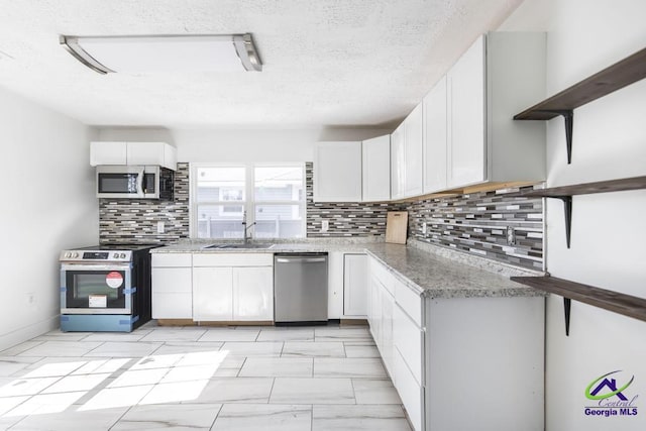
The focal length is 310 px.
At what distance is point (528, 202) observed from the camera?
64.3 inches

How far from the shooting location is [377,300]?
2.69 metres

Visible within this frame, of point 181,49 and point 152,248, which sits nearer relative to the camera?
point 181,49

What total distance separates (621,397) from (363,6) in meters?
2.04

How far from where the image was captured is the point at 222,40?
1.89 meters

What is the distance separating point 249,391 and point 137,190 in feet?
8.55

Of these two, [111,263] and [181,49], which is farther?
[111,263]

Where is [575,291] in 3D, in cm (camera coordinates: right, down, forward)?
(95, 28, 117)

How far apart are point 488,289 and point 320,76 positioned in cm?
194

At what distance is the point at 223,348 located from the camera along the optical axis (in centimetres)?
286

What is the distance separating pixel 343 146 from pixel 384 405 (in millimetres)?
2656

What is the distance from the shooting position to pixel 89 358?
8.79 ft

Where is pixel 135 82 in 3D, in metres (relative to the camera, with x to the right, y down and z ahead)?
(-1.54, -1.10, 2.56)

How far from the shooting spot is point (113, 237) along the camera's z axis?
3.96 metres

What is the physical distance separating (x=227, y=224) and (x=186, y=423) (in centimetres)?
248

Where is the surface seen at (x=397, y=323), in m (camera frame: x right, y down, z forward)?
(0.47, 0.68, 1.95)

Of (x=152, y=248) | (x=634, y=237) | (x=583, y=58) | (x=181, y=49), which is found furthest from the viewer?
(x=152, y=248)

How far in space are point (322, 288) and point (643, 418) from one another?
259 centimetres

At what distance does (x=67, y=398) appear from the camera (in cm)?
211

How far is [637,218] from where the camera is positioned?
1071 mm

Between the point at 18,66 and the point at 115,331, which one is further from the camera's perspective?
the point at 115,331

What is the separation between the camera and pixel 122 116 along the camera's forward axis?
3482mm

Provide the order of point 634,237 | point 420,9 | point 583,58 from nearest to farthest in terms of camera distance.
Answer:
point 634,237 < point 583,58 < point 420,9
